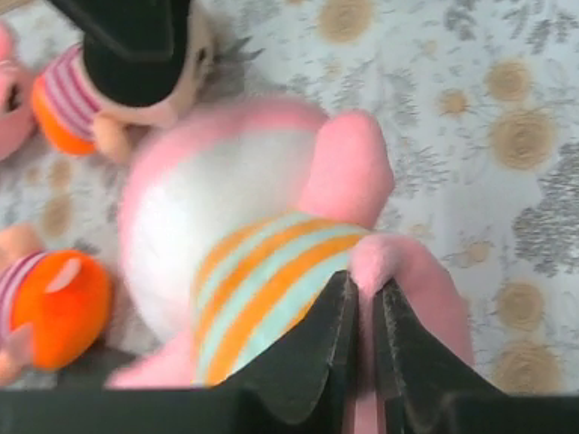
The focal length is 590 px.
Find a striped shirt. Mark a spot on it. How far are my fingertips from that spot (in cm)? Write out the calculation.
Where the fingertips would meet: pixel (365, 288), depth ~ 14.9 cm
Striped shirt: pixel (70, 97), depth ~ 45.0 cm
Forward = object depth - fingertip depth = 45.0 - 14.9 = 30.1 cm
Right of the fingertips ~ -22.9 cm
Down from the fingertips ~ -10.9 cm
Distance = sqrt(forward**2 + right**2 + down**2) = sqrt(30.1**2 + (-22.9)**2 + (-10.9)**2) = 39.4 cm
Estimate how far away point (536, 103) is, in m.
0.380
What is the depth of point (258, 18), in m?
0.486
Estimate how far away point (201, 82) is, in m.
0.446
